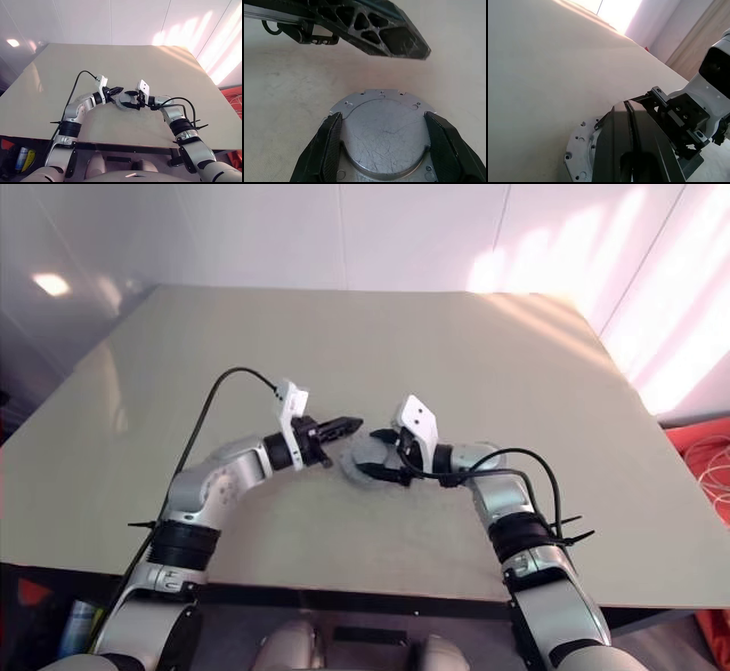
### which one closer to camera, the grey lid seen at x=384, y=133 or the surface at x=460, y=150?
surface at x=460, y=150

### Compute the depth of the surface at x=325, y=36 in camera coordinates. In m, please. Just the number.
0.114

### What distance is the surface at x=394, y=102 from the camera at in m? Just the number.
0.112

